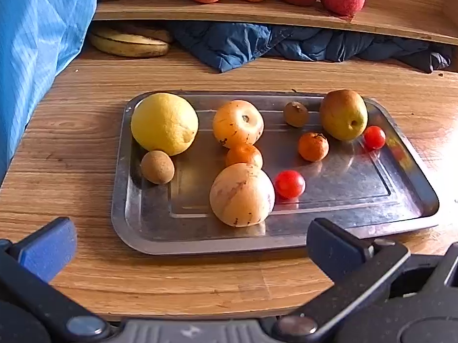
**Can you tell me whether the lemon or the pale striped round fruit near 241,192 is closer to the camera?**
The pale striped round fruit

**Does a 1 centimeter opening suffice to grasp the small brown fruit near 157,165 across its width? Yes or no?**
No

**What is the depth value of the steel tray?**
30.9 centimeters

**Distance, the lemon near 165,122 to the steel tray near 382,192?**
21.5 centimeters

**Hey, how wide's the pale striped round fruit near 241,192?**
4.9 centimeters

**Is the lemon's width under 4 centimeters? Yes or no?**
No

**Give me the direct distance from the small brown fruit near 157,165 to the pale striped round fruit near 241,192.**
7.9 centimeters

